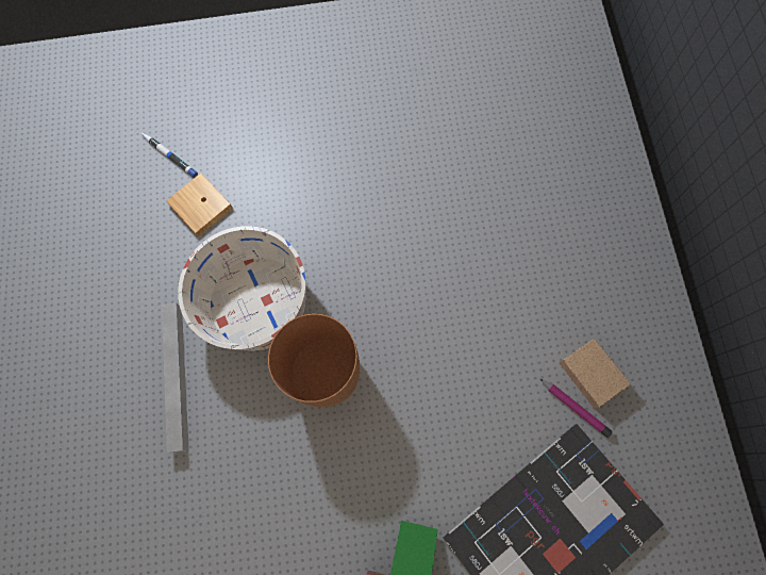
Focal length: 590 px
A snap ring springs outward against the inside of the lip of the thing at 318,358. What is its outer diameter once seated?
~10 centimetres
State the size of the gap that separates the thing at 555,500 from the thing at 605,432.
~1 centimetre
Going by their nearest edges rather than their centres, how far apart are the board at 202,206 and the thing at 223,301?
~6 centimetres
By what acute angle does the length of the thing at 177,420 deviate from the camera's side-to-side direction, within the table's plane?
~82 degrees
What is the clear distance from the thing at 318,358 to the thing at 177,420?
~14 centimetres
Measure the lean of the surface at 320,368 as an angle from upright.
~90 degrees
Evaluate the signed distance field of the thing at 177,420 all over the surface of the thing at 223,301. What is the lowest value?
~3 centimetres
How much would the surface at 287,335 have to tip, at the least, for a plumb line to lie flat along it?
~2 degrees
